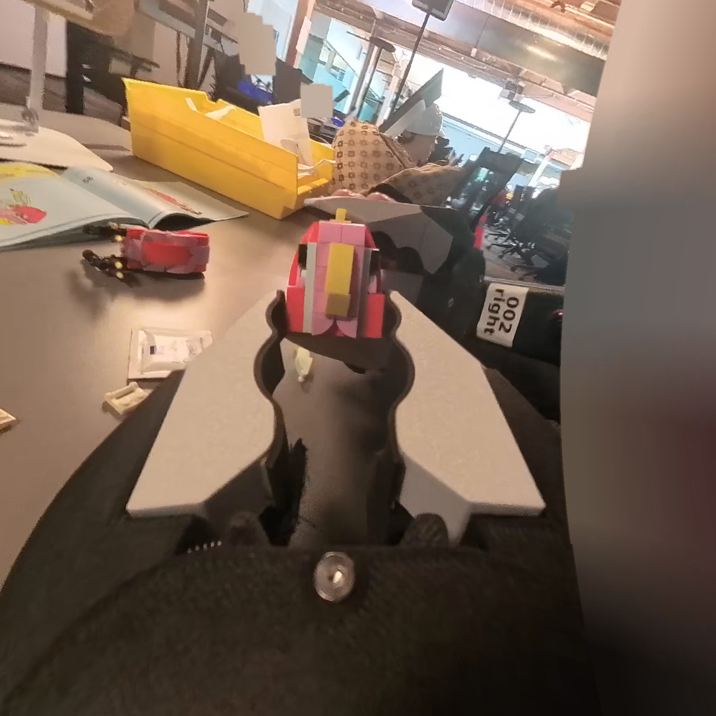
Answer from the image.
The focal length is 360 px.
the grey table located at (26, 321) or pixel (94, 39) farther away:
pixel (94, 39)
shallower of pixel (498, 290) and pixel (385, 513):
pixel (385, 513)
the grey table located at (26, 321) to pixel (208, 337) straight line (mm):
102
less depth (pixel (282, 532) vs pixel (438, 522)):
pixel (438, 522)
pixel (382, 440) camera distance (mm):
241
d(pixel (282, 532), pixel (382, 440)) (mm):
93
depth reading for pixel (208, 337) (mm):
251
